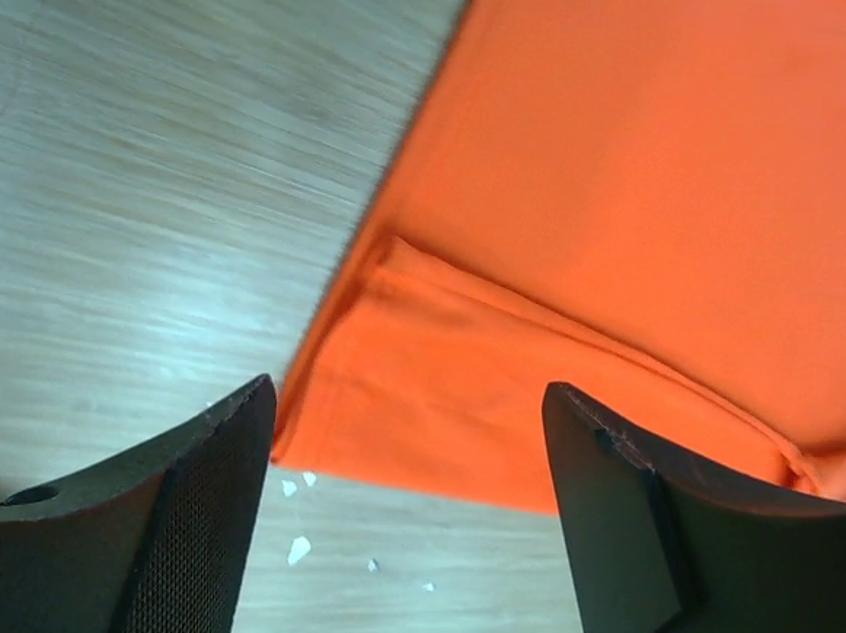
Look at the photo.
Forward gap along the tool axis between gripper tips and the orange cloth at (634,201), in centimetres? 14.2 cm
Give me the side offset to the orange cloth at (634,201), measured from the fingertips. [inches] 4.2 in right
